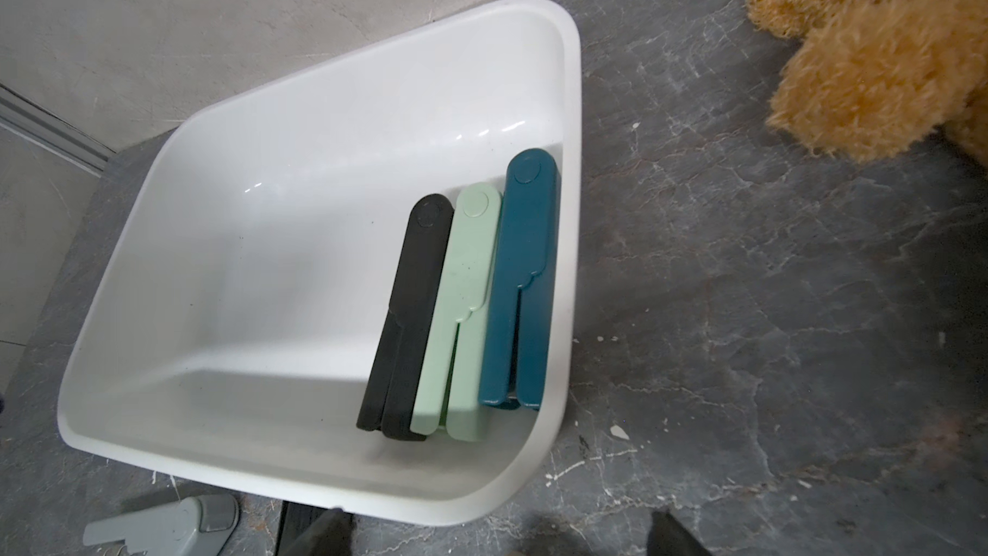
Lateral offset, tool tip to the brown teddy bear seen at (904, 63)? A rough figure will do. 5 inches to the right
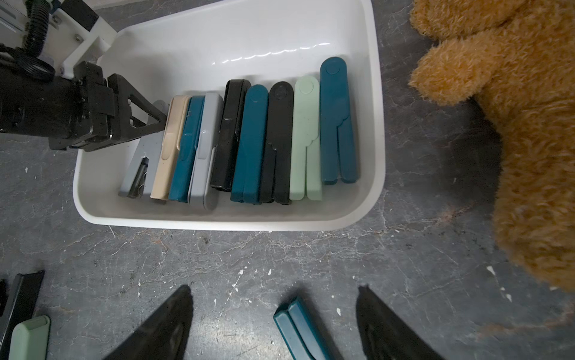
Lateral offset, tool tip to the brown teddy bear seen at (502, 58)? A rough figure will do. 8 inches to the right
